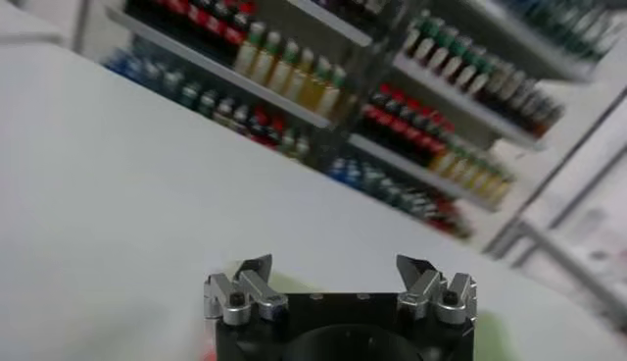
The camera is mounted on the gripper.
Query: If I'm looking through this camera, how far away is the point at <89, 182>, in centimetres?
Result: 27.5 centimetres, roughly.
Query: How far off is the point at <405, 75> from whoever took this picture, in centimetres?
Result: I'd say 153.9 centimetres.
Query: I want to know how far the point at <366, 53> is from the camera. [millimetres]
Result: 1232 millimetres.
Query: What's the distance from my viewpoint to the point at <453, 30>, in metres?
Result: Close to 1.292 metres.
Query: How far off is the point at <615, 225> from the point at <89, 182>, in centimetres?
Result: My estimate is 312.9 centimetres.
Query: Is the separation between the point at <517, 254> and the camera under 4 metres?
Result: Yes
